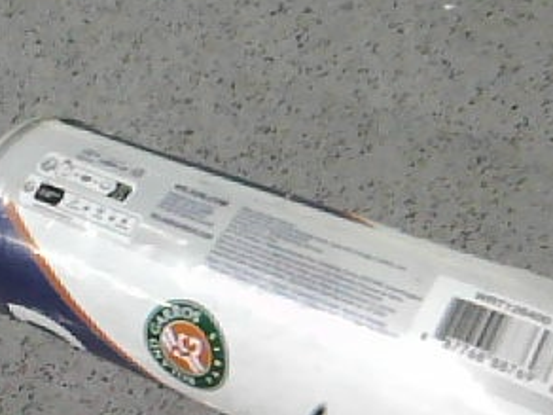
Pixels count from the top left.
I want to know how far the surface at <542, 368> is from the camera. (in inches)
9.3 in
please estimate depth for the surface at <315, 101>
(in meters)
0.400 m
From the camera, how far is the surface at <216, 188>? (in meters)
0.291 m
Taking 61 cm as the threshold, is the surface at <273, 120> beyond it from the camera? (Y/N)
N
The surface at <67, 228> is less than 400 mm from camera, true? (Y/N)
Y
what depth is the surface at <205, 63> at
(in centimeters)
42.5 cm
